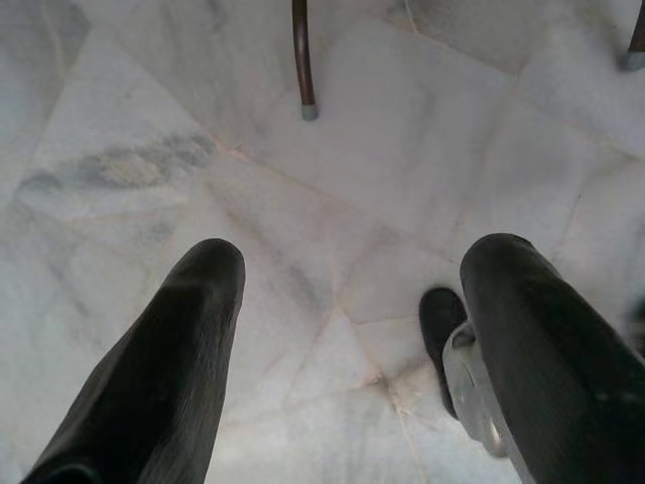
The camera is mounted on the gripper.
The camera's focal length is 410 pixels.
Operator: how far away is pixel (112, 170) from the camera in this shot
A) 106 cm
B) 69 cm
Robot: B
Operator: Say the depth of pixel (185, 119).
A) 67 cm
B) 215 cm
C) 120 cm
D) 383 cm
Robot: A
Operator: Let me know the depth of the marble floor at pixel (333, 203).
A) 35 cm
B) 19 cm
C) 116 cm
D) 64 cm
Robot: D
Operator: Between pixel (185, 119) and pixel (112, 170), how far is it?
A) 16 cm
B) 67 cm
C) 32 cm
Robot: A
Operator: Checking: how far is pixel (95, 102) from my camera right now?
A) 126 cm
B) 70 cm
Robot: B
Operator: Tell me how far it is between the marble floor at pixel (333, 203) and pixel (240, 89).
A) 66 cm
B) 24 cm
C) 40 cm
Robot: B
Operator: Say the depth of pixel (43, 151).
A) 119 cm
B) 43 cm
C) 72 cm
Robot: C
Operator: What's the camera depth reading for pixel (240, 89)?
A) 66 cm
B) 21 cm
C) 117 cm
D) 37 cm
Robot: A
